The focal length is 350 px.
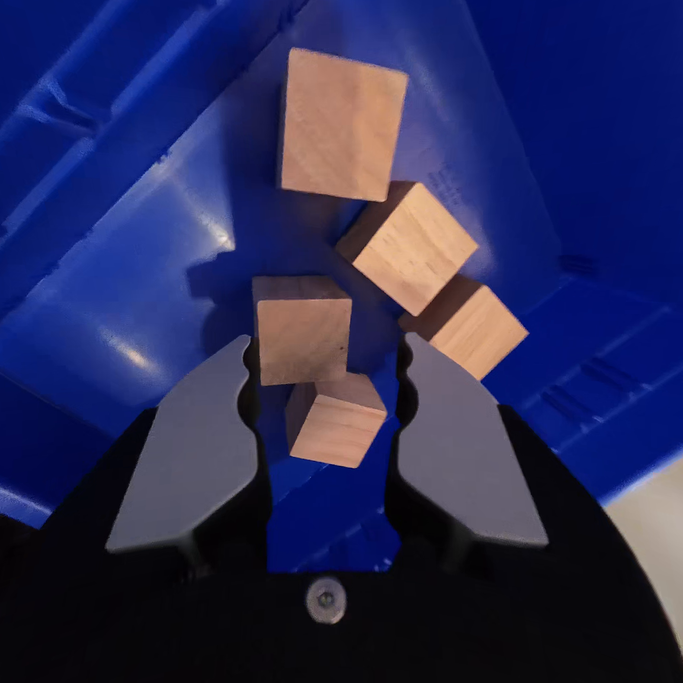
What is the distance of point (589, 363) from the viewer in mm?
170

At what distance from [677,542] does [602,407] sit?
0.49 meters

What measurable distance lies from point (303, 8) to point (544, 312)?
18.4 centimetres

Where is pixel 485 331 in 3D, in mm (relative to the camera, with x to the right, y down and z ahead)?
(66, -4, 165)

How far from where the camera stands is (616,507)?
0.38 meters

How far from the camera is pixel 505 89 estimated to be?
160mm

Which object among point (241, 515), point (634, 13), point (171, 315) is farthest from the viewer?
point (171, 315)

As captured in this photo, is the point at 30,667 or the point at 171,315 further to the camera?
the point at 171,315

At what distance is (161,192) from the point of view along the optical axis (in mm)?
149

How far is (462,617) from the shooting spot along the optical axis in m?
0.05

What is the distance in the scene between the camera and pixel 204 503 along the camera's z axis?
0.07 m

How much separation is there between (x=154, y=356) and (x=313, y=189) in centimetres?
11.8

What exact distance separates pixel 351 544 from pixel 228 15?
0.720 ft

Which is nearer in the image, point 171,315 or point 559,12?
point 559,12

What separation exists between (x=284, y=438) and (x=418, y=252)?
5.40 inches

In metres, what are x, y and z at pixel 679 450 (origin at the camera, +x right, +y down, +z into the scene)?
(0.125, 0.041, 0.131)

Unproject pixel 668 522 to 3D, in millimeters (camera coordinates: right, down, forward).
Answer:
(390, 219, 422)

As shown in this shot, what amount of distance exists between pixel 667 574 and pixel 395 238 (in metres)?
0.66

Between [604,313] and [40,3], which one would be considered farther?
[604,313]

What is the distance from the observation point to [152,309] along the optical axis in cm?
16.7

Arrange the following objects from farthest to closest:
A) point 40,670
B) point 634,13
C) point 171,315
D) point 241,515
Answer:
point 171,315 → point 634,13 → point 241,515 → point 40,670

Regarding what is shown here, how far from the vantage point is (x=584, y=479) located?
14.3 cm

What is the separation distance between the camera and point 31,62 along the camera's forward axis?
6.7 centimetres
